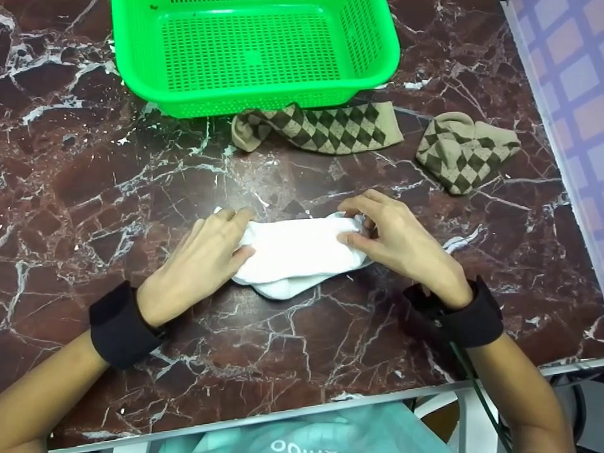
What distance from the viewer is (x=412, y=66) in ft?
1.988

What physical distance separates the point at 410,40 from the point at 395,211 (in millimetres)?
400

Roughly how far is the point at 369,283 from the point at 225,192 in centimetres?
24.8

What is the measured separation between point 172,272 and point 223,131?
26.5 centimetres

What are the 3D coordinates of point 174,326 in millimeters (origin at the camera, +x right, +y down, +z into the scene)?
(-166, 131, 411)

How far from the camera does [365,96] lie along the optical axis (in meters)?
0.570

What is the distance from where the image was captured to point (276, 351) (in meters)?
0.432

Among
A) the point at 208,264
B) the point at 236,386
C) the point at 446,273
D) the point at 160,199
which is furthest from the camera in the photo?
the point at 160,199

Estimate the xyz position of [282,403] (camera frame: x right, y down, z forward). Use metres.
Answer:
(-0.025, 0.227, 0.419)

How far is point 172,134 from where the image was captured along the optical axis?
482 mm

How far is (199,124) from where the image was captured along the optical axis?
1.626 ft

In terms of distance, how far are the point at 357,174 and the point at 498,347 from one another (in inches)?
11.27

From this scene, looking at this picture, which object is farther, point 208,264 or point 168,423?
point 168,423

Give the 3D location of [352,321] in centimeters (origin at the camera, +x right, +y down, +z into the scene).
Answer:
(6.9, 13.1, 46.4)

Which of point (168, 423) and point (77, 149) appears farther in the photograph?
point (77, 149)

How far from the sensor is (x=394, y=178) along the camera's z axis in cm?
54.0

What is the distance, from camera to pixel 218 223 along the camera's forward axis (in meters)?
0.347

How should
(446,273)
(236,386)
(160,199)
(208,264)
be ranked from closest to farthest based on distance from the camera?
(208,264)
(446,273)
(236,386)
(160,199)

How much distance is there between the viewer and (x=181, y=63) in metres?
0.508

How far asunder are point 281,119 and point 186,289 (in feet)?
0.881

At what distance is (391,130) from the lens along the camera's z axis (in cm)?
54.9

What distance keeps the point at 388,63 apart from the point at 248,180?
25.3cm
